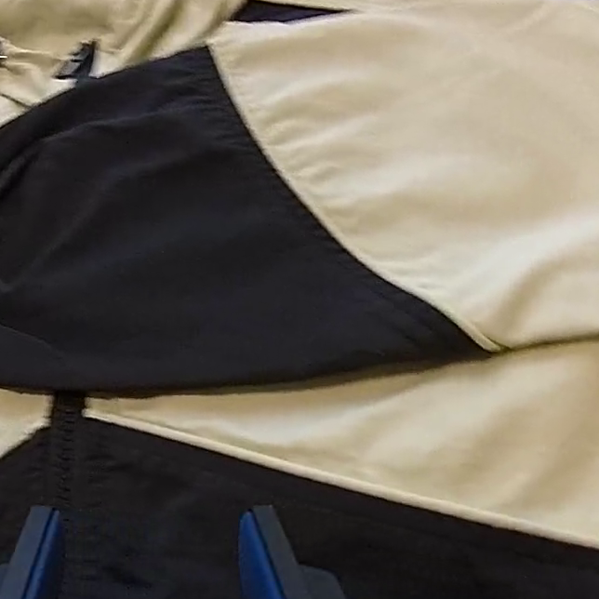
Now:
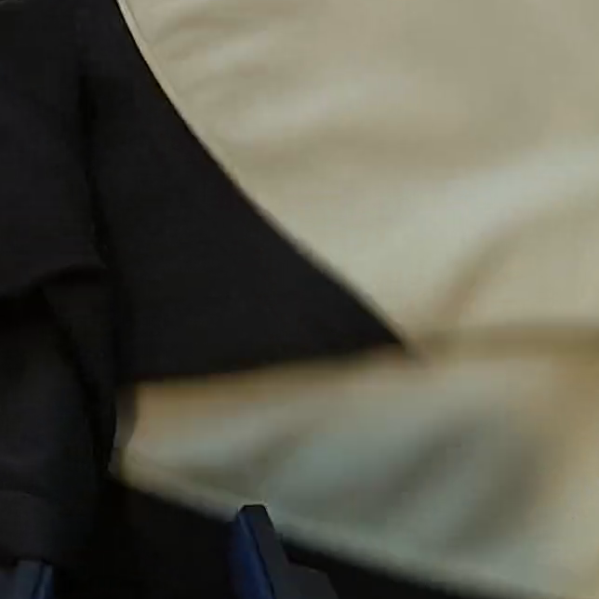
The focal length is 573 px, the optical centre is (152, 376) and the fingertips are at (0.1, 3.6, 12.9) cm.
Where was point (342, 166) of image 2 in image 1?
[417, 223]
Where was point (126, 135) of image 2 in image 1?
[236, 196]
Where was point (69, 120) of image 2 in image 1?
[184, 180]
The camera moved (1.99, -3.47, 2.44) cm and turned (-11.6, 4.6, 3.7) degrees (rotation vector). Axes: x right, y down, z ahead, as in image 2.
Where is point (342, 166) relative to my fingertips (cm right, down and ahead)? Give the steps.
Match in image 1: (417, 223)
Lens distortion: significant, but it mostly cancels in the depth
Corrected for the turn = (417, 223) rotated by (11.6, -4.6, -3.7) degrees = (367, 81)
Parallax in y = 81 - 166 = -85 px
Pixels from centre = 81 - 376 = -295 px
Depth = (focal length · move down - pixels from centre · move ahead) / parallax = (573 · (-3.47) - (-295) · 2.44) / (-85) = (-1988.31 - (-719.8)) / (-85) = -1268.51 / (-85) = 14.9 cm
Right of the camera ≈ 5.4 cm
Down from the camera ≈ -6.0 cm
From the fingertips = (right, down, depth) - fingertips = (5.4, -6.0, 14.9) - (0.1, 3.6, 12.9) = (5.3, -9.6, 2.0) cm
Between the fingers? no
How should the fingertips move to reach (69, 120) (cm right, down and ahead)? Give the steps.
Match in image 1: (184, 180)
Lens distortion: too large to triangulate
Depth by eye ≈ 16.0 cm
Right of the camera ≈ -2.5 cm
Down from the camera ≈ -7.8 cm
From the fingertips = (right, down, depth) - fingertips = (-2.5, -7.8, 16.0) - (0.1, 3.6, 12.9) = (-2.6, -11.4, 3.1) cm
Between the fingers? no
